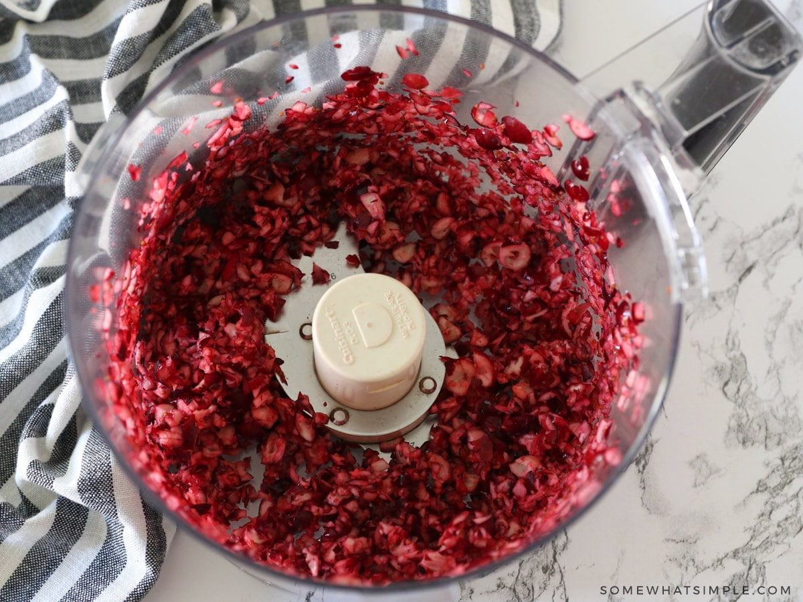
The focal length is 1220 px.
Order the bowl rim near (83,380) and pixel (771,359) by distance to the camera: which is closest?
the bowl rim near (83,380)
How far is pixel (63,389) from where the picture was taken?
44.7cm
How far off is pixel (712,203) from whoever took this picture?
50.0cm
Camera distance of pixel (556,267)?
46.7cm
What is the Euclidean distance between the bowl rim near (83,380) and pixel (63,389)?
7.0cm
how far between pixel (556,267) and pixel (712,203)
8.1cm
